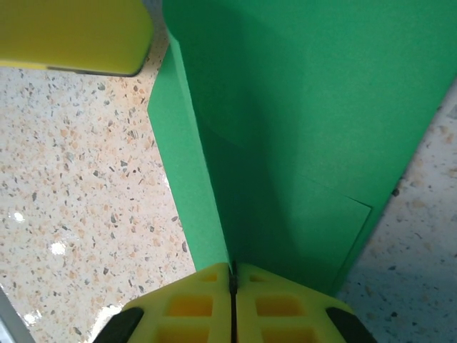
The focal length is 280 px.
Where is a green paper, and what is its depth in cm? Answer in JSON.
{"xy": [298, 103], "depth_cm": 8.9}
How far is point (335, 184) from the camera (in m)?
0.09
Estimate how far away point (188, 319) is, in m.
0.06
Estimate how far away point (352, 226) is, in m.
0.08
